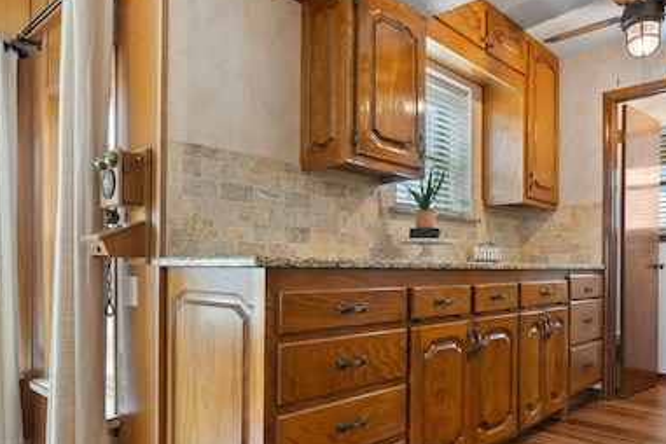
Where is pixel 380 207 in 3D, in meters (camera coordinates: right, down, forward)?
(0.27, -0.07, 2.80)

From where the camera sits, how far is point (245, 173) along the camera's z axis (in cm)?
214

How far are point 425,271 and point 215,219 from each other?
0.83 metres

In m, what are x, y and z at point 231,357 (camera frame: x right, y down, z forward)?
(-0.30, 0.41, 1.54)

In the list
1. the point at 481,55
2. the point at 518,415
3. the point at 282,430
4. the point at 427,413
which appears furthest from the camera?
the point at 481,55

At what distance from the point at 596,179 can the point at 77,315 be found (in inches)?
131

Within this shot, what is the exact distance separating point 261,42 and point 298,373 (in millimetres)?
1423

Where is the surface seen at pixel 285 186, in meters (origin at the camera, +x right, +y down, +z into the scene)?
(-0.20, -0.15, 2.30)

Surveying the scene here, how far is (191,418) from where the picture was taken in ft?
5.52

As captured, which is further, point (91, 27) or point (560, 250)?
point (560, 250)

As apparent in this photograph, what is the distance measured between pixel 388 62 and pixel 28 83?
199cm

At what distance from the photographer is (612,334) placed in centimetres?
333

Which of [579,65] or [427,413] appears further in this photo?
[579,65]

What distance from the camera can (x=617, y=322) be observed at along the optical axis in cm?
335

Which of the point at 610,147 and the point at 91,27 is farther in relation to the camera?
the point at 610,147

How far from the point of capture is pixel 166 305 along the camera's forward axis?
1833 mm

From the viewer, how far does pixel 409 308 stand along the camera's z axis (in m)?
1.85

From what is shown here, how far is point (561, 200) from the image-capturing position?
3749 millimetres

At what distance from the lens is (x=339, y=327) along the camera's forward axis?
5.31ft

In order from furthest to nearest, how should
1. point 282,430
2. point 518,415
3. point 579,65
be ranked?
point 579,65 > point 518,415 > point 282,430

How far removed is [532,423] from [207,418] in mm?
1726

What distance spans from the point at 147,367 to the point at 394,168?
1372 mm

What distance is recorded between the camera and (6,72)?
2.90 metres
